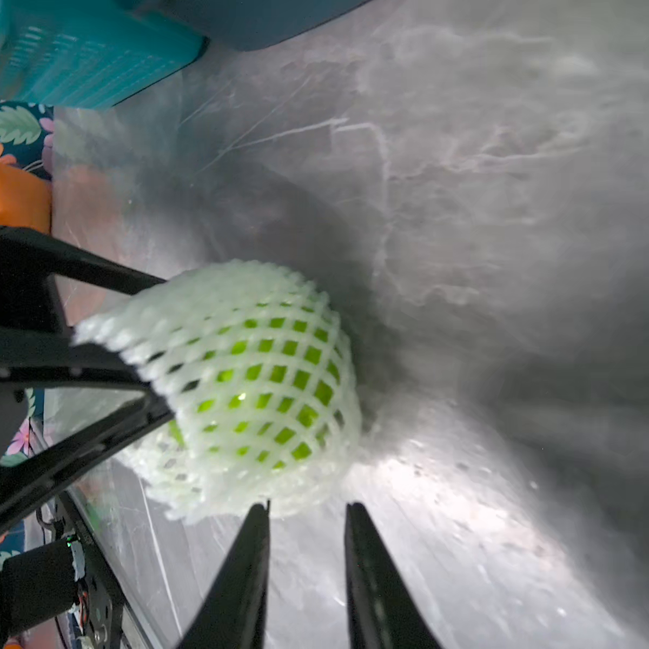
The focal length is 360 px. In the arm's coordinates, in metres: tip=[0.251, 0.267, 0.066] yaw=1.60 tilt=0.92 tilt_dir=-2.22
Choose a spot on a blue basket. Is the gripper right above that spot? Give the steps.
Blue basket: at (65, 52)
Where the gripper would land: (409, 469)
Gap right in the image: about -0.171 m
Gap up in the image: about 0.199 m
Image right, in the arm's axes = (cos(yaw), sin(yaw)) = (cos(1.60), sin(1.60)) = (-0.029, 1.000)
Image up, in the arm's axes = (-sin(yaw), cos(yaw)) = (-1.000, -0.029)
Move = gap right * image right + gap up * image up = -0.171 * (-0.029, 1.000) + 0.199 * (-1.000, -0.029) = (-0.194, -0.177) m
Goal = tip + move = (0.251, 0.267) + (-0.194, -0.177) = (0.057, 0.090) m
Length of the move = sqrt((-0.194)^2 + (-0.177)^2) = 0.263 m
Lined up (within 0.02 m)? 0.263 >= 0.02, so no
